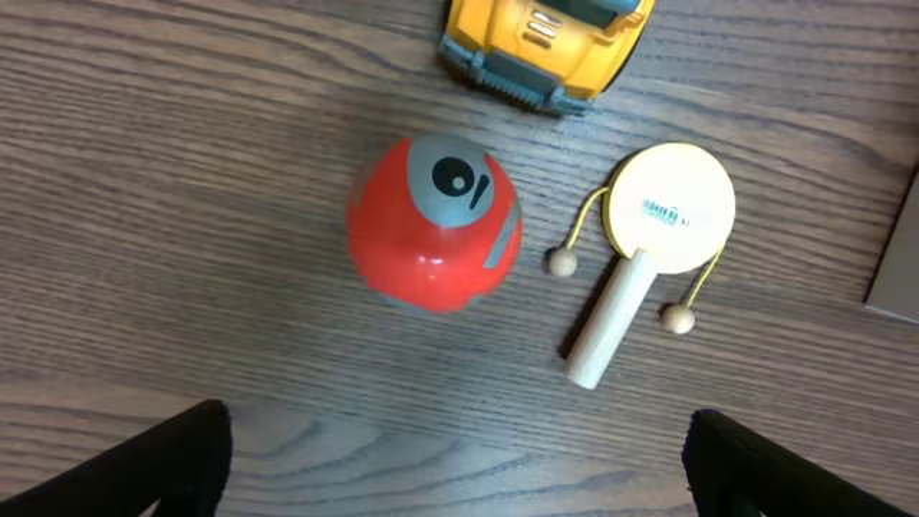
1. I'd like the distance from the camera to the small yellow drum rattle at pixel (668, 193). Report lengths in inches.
around 7.0 in
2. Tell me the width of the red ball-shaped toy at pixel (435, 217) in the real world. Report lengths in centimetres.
around 5.3 cm
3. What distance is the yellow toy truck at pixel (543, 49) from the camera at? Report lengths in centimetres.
around 13.6 cm
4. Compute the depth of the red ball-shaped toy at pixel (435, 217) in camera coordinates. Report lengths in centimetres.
around 12.8 cm
